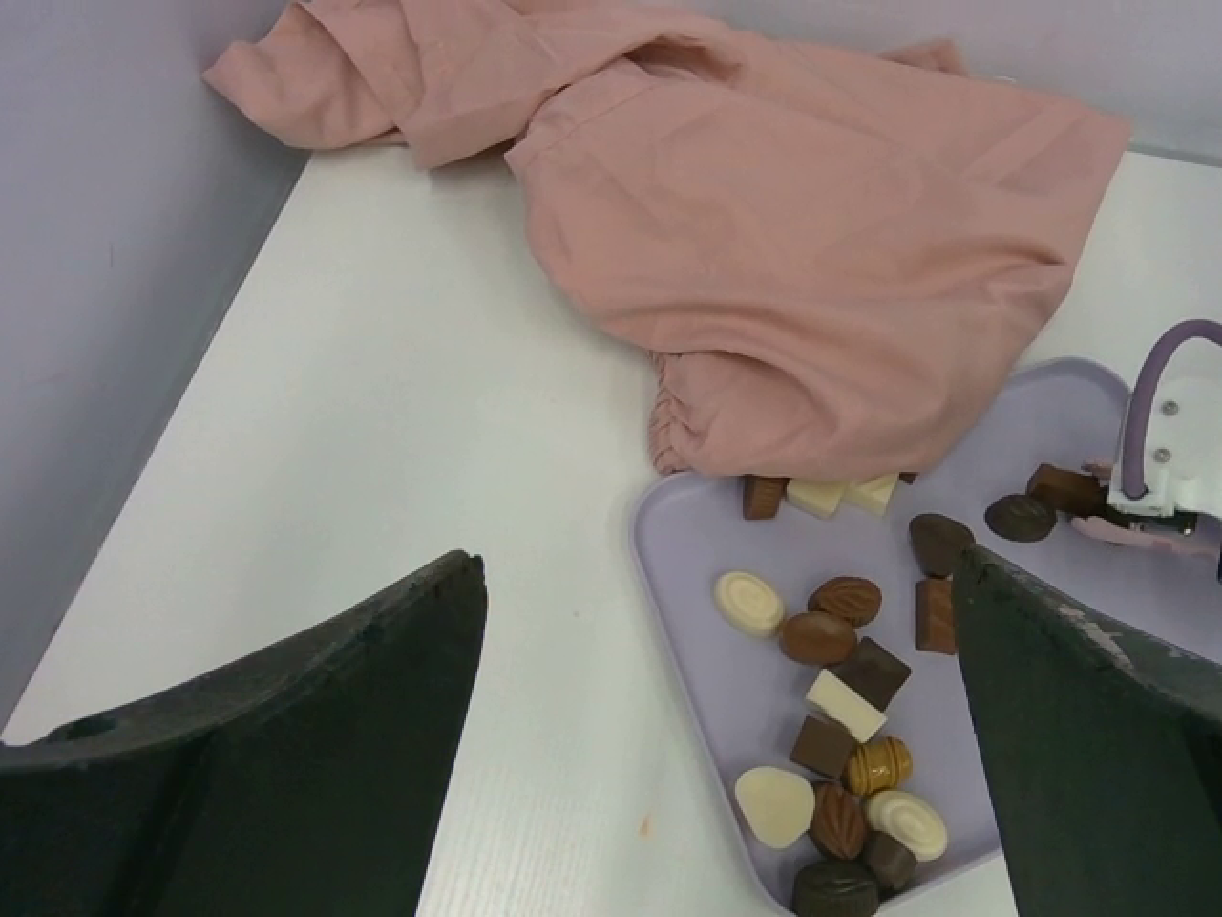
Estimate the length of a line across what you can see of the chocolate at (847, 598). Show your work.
Actual size ≈ 3.1 cm
Edges: (819, 587), (880, 611)
Size in the image = √((880 - 819)² + (611 - 587)²) = 66 px
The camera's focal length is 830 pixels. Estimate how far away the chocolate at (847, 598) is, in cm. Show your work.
Distance = focal length × actual size / size in the image = 830 × 3.1 / 66 = 39.0 cm
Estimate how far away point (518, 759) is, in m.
0.367
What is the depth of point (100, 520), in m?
0.424
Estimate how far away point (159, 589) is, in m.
0.388
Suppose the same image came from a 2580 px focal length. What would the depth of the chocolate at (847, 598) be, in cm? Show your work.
Distance = focal length × actual size / size in the image = 2580 × 3.1 / 66 = 121.2 cm
